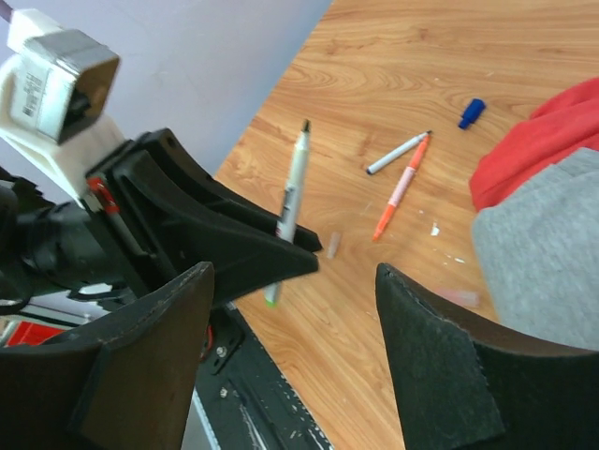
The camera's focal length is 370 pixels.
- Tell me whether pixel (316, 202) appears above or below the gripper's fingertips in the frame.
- above
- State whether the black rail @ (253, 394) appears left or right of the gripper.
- left
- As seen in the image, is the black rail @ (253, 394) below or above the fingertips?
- below
